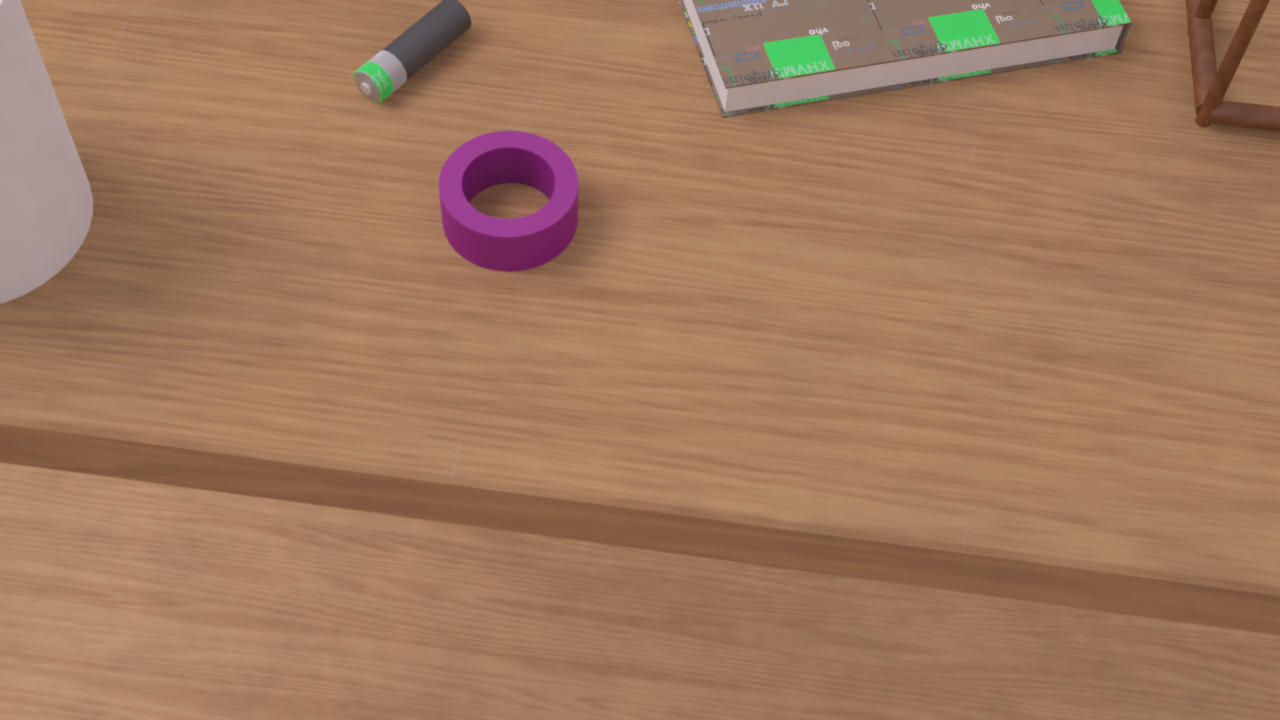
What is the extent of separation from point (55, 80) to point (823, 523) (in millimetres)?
327

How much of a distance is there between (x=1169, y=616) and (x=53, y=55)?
0.44 meters

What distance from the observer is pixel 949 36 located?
60.3 cm

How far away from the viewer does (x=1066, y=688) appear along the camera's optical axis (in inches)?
52.19

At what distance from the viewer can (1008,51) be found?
0.61m

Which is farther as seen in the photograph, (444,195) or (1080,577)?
(444,195)

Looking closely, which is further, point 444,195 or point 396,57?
point 396,57

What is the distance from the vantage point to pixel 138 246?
0.56 metres

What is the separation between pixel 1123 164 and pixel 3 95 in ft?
1.26

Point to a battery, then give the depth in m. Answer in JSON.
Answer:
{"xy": [412, 50], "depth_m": 0.594}

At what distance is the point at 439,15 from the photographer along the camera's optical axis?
60.3cm

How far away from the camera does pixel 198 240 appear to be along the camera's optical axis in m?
0.56

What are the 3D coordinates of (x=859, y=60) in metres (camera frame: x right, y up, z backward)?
(0.081, 0.110, -0.594)

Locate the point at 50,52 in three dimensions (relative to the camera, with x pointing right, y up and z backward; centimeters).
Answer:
(-22.0, 11.5, -60.5)

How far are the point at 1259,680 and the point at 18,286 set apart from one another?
111.1cm

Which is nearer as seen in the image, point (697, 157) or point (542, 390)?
point (542, 390)

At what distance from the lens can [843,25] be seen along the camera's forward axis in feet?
1.98

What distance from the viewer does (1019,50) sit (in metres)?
0.61
